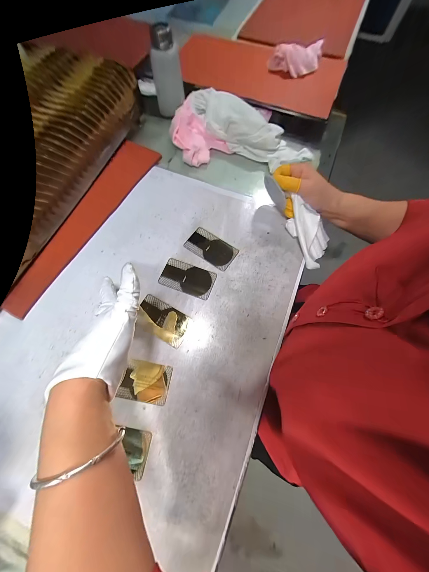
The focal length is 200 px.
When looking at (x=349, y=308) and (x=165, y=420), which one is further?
(x=165, y=420)

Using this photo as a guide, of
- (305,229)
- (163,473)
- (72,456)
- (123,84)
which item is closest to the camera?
(72,456)

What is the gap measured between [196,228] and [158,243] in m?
0.071

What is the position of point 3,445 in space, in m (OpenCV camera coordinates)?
(-0.261, 0.198, 0.243)

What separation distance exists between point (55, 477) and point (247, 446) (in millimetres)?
202

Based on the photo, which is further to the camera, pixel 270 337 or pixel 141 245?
pixel 141 245

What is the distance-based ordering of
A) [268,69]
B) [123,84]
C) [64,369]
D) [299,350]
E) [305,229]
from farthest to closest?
[268,69] → [123,84] → [305,229] → [299,350] → [64,369]

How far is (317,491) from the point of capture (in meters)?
0.132

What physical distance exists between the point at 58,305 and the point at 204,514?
1.098 feet

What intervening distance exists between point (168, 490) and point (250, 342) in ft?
0.646

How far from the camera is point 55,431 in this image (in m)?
0.142

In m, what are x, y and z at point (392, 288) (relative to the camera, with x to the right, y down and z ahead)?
(0.141, 0.002, 0.156)

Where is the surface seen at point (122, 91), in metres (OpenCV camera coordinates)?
(-0.174, -0.367, 0.371)

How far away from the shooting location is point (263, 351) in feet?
0.926

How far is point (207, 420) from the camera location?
0.254 meters

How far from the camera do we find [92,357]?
16.4cm

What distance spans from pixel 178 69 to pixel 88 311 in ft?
1.703

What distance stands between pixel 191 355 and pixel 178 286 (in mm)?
108

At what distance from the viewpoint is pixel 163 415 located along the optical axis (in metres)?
0.255

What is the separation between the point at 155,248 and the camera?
1.114 feet

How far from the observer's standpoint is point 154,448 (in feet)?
0.794

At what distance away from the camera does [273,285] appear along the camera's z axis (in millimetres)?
317

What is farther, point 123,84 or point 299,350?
point 123,84
